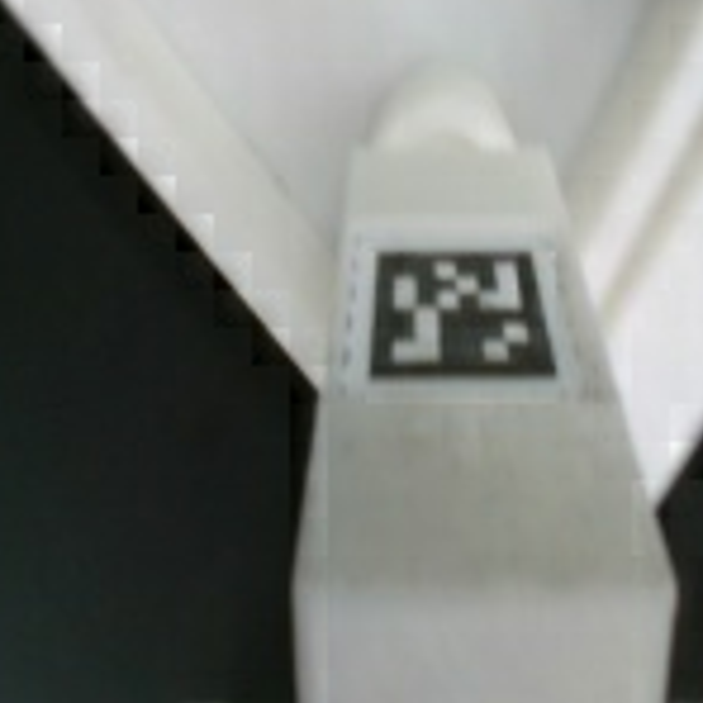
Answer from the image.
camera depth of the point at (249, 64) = 154 mm.
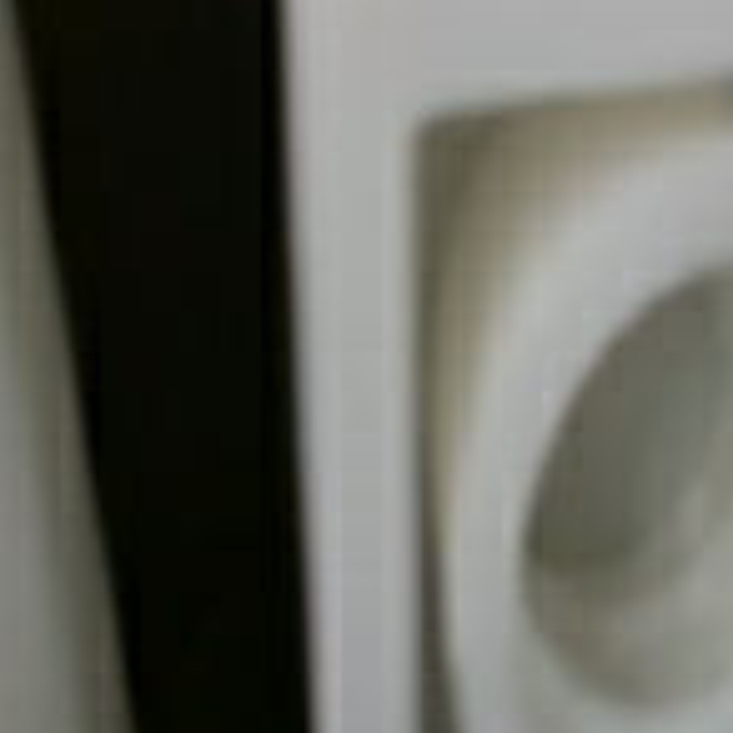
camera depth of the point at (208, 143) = 78 mm.
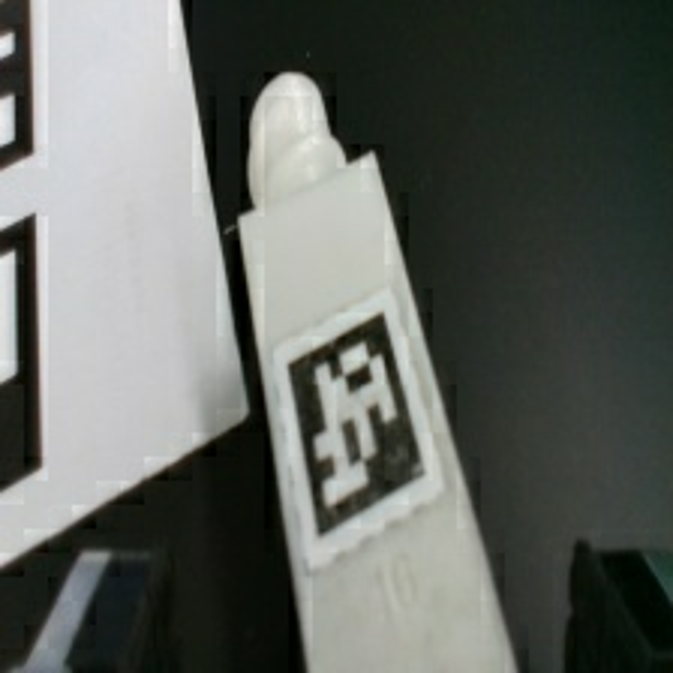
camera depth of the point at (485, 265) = 130 mm.
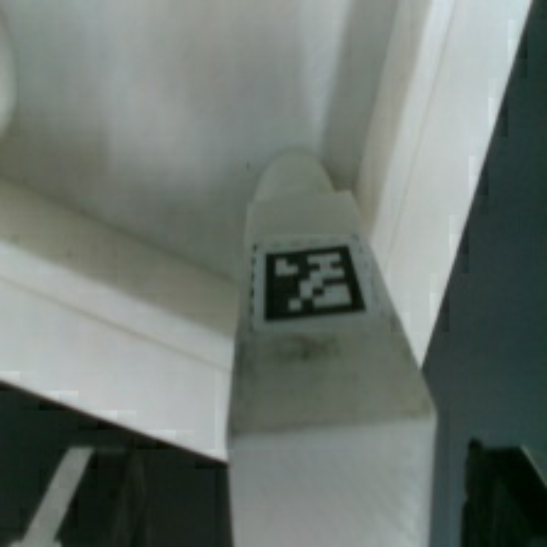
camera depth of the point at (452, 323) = 161 mm.
